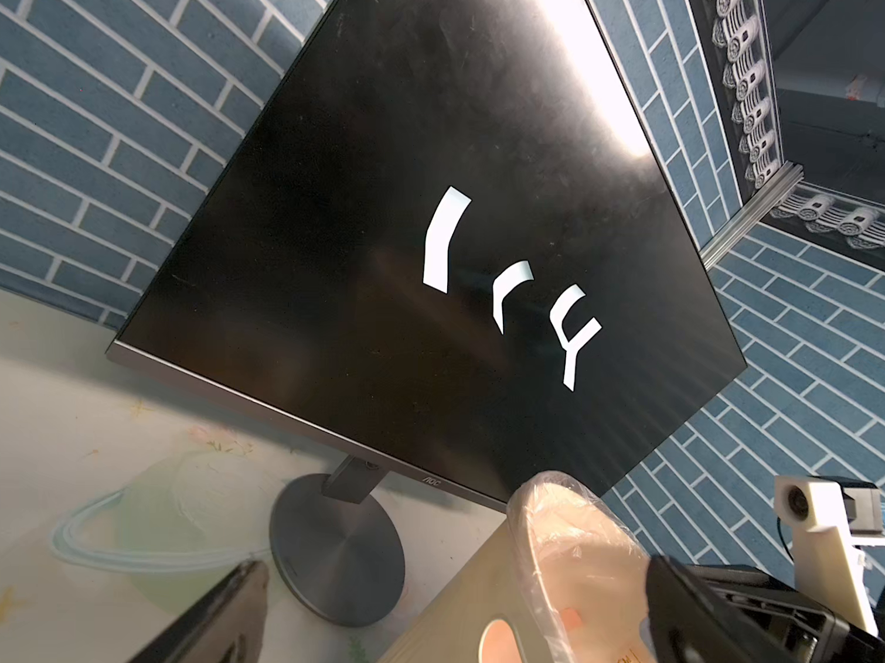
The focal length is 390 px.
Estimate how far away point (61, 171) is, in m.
0.430
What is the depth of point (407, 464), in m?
0.411
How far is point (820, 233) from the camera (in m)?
0.759
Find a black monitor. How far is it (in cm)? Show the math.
Location: (432, 285)
Opposite edges: (361, 459), (614, 66)
Size in pixels = sqrt((614 - 361)**2 + (459 - 66)**2) = 467 px
Actual size ~ 36.6 cm
Depth = focal length * actual size / size in pixels = 390 * 36.6 / 467 = 30.6 cm
